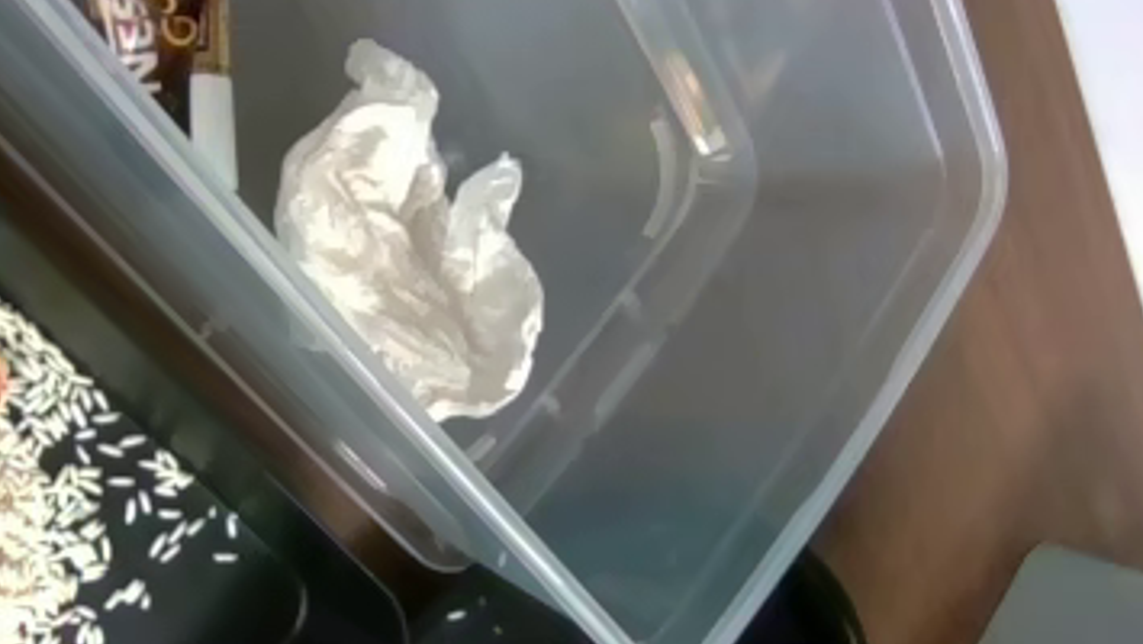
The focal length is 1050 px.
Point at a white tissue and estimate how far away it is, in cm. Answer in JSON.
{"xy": [413, 259], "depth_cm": 25.3}
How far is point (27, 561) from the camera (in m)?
0.25
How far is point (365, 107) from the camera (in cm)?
24.4
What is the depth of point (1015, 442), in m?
0.56
